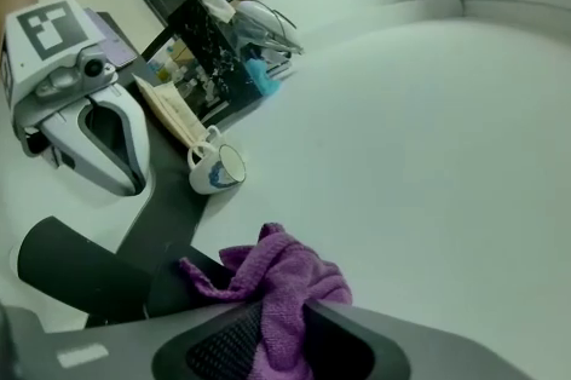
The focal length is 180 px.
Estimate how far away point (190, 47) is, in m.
0.54
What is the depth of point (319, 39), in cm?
138.1
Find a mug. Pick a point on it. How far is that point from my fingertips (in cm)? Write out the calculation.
Where the fingertips would meet: at (274, 291), depth: about 10.7 cm
Mug: at (220, 168), depth: about 30.2 cm
Forward = object depth - fingertip depth = 30.2 - 10.7 = 19.5 cm
Right of the fingertips: about -10.4 cm
Down from the fingertips: about -11.7 cm
Total distance = sqrt(forward^2 + right^2 + down^2) = sqrt(19.5^2 + (-10.4)^2 + (-11.7)^2) = 25.0 cm
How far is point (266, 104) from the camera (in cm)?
70.2
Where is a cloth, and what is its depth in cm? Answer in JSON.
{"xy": [290, 276], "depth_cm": 10.5}
